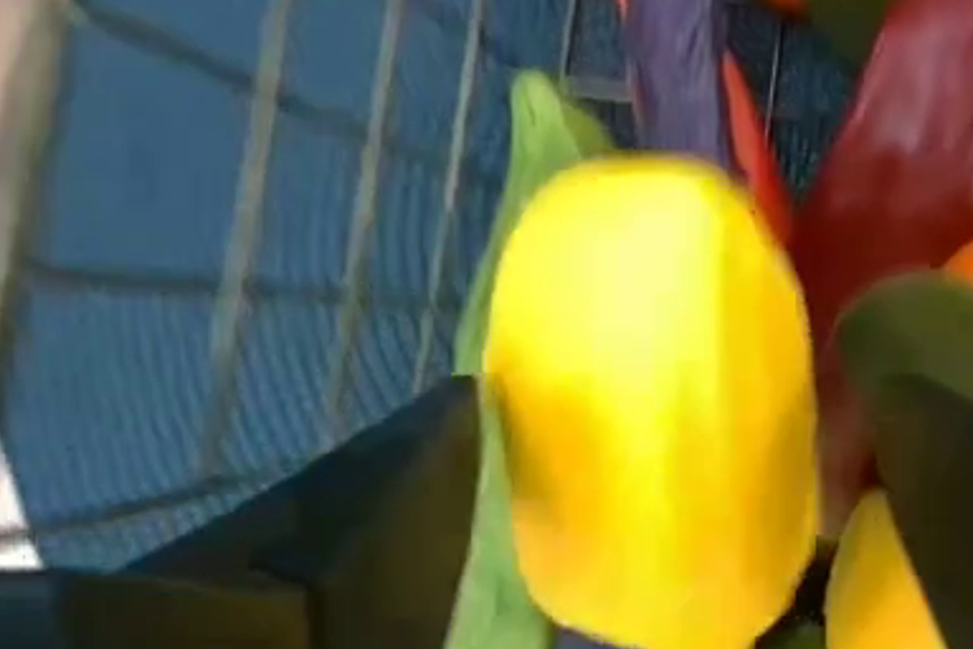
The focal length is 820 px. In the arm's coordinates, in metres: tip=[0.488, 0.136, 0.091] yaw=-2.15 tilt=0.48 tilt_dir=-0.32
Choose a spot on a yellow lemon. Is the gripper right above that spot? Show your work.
Yellow lemon: at (647, 376)
Where the gripper would land: (676, 413)
Gap right in the image ≈ -0.002 m
Gap up in the image ≈ 0.006 m
Image right, in the arm's axes = (cos(yaw), sin(yaw)) = (cos(-2.15), sin(-2.15)) = (-0.547, -0.837)
Image up, in the arm's axes = (-sin(yaw), cos(yaw)) = (0.837, -0.547)
Move = gap right · image right + gap up · image up = -0.002 · (-0.547, -0.837) + 0.006 · (0.837, -0.547) = (0.006, -0.002) m
New position = tip + move = (0.488, 0.136) + (0.006, -0.002) = (0.494, 0.134) m
Distance to move = √(0.006² + (-0.002)²) = 0.006 m
Lined up (within 0.02 m)? 0.006 < 0.02, so yes
